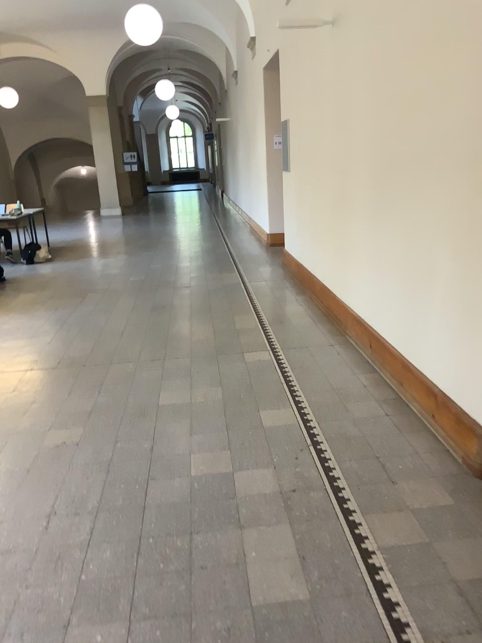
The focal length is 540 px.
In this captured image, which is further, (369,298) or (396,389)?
(369,298)

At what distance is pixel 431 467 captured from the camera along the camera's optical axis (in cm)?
246

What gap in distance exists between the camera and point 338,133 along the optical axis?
427 centimetres

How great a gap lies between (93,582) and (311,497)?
94 centimetres

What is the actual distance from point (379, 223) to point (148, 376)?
1.86 meters

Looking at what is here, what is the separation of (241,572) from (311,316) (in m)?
3.15

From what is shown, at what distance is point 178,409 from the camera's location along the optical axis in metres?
3.18

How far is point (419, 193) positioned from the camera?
2.86 meters

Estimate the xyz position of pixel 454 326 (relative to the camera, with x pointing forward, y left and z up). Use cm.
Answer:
(259, -104, -6)

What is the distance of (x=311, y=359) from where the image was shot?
387cm

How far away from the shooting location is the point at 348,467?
2.51 meters

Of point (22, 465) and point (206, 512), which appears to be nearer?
point (206, 512)

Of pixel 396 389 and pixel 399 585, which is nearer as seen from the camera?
pixel 399 585

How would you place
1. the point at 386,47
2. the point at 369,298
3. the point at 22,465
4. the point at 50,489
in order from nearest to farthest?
the point at 50,489 → the point at 22,465 → the point at 386,47 → the point at 369,298

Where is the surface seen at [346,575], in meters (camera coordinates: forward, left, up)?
(1.87, -0.37, -0.91)

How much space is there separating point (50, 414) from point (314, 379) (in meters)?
1.66

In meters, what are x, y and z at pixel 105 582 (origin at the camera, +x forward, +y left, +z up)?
(1.89, 0.48, -0.95)

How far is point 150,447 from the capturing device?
109 inches

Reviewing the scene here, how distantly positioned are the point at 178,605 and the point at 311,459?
1.01 m

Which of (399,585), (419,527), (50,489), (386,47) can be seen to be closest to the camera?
(399,585)

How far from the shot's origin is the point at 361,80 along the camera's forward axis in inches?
143

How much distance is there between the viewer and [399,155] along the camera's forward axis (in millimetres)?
3080

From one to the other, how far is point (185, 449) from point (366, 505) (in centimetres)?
96
